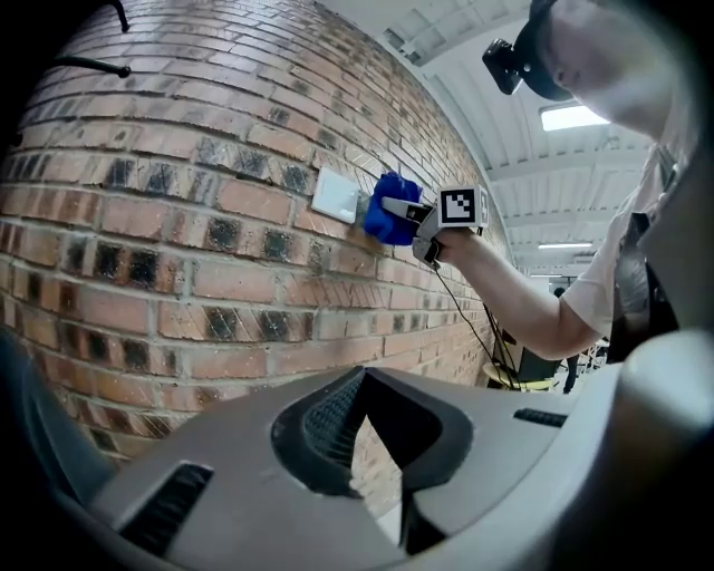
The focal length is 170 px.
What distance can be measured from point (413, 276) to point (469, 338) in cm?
71.3

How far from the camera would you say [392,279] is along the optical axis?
407 millimetres

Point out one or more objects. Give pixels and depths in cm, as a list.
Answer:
- cloth [386,228]: 32.6 cm
- panel [336,195]: 29.4 cm

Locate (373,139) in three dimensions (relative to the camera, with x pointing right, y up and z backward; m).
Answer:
(0.036, 0.375, -0.359)

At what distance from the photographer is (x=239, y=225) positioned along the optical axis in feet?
0.670

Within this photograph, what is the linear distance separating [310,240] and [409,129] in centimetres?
58.1

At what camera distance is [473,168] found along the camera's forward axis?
3.233ft

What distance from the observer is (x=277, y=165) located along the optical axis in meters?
0.229

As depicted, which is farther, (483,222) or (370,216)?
(370,216)

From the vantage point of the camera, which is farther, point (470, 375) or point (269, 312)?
point (470, 375)

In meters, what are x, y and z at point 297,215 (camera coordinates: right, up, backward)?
(-0.102, 0.113, -0.258)

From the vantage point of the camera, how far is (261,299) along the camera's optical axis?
0.229 metres

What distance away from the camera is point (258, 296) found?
22.6 cm

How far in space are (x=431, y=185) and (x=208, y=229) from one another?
655 mm

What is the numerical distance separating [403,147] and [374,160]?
6.92 inches

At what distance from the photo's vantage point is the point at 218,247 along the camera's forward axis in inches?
7.40

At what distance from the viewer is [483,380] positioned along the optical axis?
4.600ft

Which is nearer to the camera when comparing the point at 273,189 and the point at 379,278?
the point at 273,189
